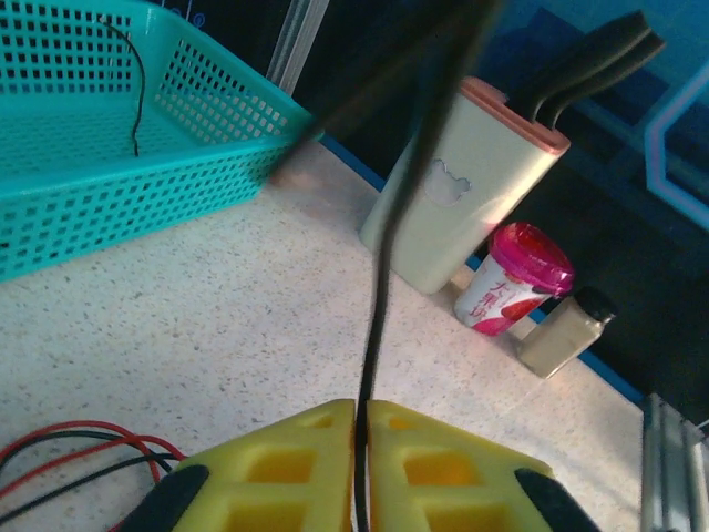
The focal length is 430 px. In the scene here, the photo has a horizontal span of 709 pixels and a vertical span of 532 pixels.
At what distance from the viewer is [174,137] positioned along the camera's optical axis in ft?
1.596

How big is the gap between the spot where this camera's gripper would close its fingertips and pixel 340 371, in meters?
0.268

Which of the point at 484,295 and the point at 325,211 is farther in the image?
the point at 325,211

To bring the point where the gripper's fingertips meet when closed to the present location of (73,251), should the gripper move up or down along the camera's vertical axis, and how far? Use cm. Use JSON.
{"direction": "up", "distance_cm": 4.4}

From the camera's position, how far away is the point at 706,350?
523mm

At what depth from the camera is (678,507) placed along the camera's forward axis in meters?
0.426

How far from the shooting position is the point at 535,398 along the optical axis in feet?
1.471

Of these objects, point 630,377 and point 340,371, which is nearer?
point 340,371

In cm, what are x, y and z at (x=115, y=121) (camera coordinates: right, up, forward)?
(-25.5, 15.4, 45.7)

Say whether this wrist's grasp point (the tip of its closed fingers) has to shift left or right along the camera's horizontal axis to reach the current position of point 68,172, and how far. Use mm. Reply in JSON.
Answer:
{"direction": "left", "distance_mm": 154}

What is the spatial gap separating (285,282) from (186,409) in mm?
156

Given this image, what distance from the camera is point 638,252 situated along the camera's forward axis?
1.742 ft

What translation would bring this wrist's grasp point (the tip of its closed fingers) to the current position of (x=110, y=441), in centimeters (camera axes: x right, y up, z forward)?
(-13.6, -6.3, 14.3)

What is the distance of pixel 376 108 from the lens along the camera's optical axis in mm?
668

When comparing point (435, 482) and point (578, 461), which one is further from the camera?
point (578, 461)

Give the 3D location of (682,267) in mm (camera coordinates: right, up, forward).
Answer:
(394, -3, 511)

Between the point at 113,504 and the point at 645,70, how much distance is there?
61.9cm

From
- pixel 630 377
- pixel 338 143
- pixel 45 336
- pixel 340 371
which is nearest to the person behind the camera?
pixel 45 336

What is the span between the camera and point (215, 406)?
0.934ft

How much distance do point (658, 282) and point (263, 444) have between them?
60.3 centimetres

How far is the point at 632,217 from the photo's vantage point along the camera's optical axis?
524 millimetres

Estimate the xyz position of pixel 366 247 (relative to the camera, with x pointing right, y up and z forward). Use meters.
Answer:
(0.014, 0.021, 0.509)

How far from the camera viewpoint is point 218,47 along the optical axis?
0.465 metres

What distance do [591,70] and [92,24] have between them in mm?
481

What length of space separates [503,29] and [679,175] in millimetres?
274

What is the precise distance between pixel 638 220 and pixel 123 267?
0.562 metres

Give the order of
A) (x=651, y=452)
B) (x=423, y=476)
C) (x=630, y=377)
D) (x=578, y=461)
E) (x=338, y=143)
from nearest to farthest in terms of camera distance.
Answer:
(x=423, y=476)
(x=578, y=461)
(x=651, y=452)
(x=630, y=377)
(x=338, y=143)
